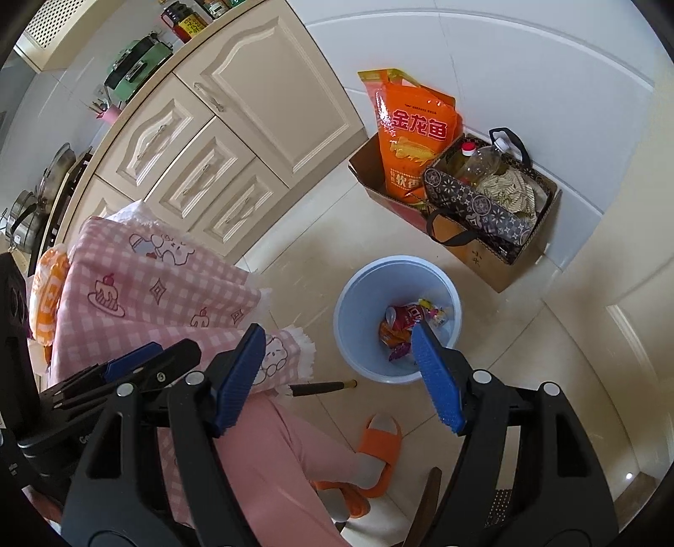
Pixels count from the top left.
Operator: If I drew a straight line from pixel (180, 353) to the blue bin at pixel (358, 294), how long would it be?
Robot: Taking depth into account, pixel (180, 353) and the blue bin at pixel (358, 294) are 45.3 cm apart.
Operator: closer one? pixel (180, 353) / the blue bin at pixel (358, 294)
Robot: Between pixel (180, 353) and the blue bin at pixel (358, 294), the lens is nearest to pixel (180, 353).
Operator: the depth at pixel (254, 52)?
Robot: The camera depth at pixel (254, 52) is 58.8 cm.
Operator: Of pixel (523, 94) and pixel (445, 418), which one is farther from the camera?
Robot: Of the two, pixel (445, 418) and pixel (523, 94), the farther is pixel (523, 94).
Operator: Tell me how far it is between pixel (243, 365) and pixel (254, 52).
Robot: Pixel (243, 365) and pixel (254, 52) are 87.7 cm apart.
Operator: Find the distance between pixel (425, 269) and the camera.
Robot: Pixel (425, 269) sits 48.8 cm from the camera.
